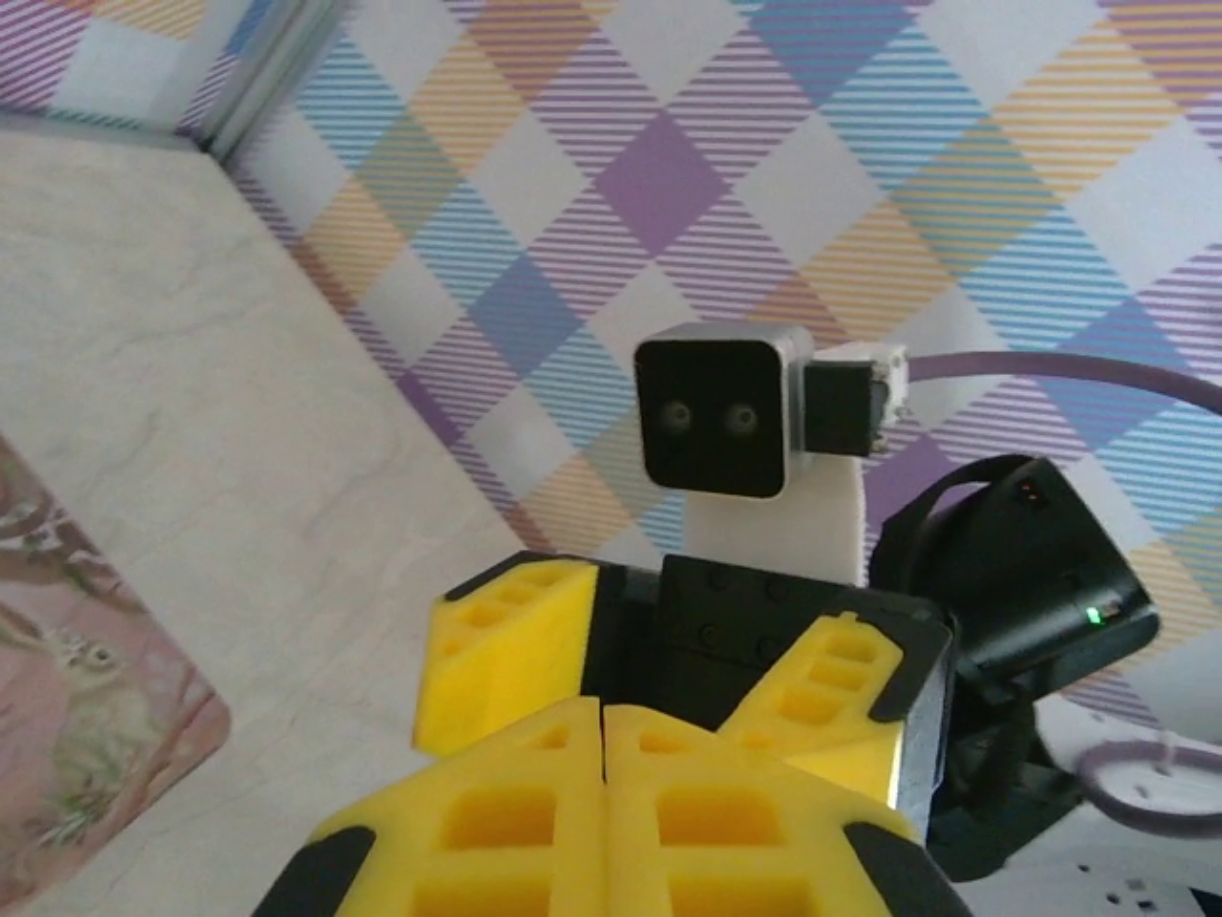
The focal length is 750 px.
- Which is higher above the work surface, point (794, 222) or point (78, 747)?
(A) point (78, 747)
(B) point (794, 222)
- B
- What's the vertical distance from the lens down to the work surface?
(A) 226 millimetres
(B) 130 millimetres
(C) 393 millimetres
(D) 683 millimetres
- C
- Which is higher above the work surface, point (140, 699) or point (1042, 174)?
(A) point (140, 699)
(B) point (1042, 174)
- B
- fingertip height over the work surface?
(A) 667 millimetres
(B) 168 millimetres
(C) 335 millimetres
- C
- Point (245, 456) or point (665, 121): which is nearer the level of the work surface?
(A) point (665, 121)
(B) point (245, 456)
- B
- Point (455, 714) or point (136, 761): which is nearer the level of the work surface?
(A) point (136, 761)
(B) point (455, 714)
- A
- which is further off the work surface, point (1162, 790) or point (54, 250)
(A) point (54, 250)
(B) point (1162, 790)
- B
